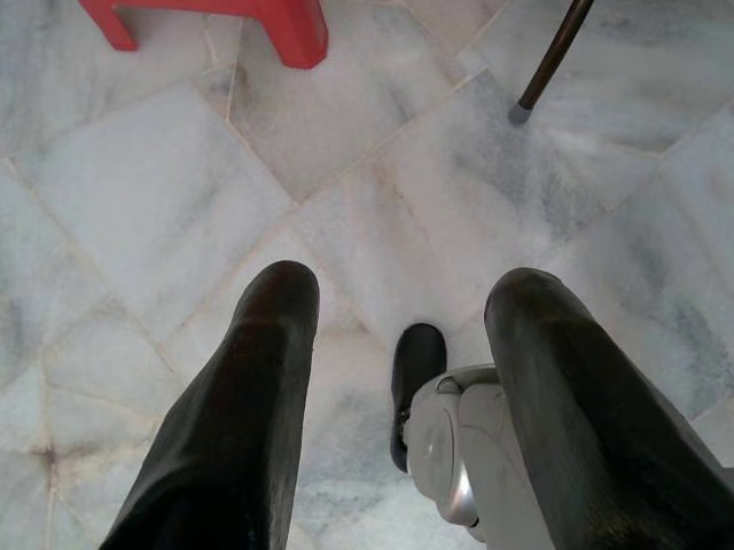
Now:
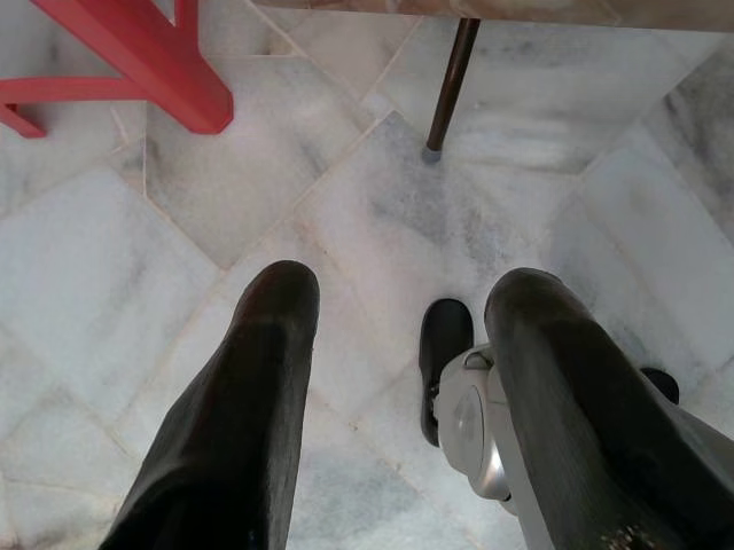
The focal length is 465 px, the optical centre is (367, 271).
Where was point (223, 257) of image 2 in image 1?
[298, 189]
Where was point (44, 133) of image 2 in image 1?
[135, 47]
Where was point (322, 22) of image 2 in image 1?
out of view
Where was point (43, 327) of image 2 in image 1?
[106, 237]
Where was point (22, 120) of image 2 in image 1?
[119, 26]
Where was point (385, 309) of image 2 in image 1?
[455, 261]
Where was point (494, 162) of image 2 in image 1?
[579, 130]
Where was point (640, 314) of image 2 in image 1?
[708, 298]
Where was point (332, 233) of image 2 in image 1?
[410, 179]
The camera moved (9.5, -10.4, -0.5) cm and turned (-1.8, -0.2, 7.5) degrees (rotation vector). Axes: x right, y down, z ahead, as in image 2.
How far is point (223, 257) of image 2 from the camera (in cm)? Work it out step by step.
In image 1: (298, 189)
Lens distortion: small
With the camera's turn undone = (298, 189) rotated by (1.8, 0.2, -7.5) degrees = (288, 184)
Parallax in y = 184 - 257 = -73 px
Pixels from centre = 184 - 271 = -87 px
Depth = (focal length * move down - pixels from centre * move ahead) / parallax = (465 * (-10.4) - (-87) * (-0.5)) / (-73) = (-4836 - 43.5) / (-73) = -4879.5 / (-73) = 66.8 cm
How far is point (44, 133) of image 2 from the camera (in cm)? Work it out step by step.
In image 1: (135, 47)
Lens distortion: small
With the camera's turn undone = (135, 47) rotated by (1.8, 0.2, -7.5) degrees = (105, 62)
Parallax in y = 62 - 133 = -71 px
Pixels from centre = 62 - 271 = -209 px
Depth = (focal length * move down - pixels from centre * move ahead) / parallax = (465 * (-10.4) - (-209) * (-0.5)) / (-71) = (-4836 - 104.5) / (-71) = -4940.5 / (-71) = 69.6 cm
